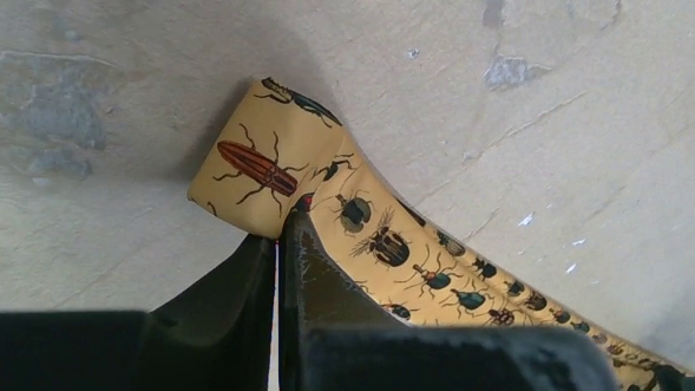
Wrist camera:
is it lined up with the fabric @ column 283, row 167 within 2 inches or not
yes

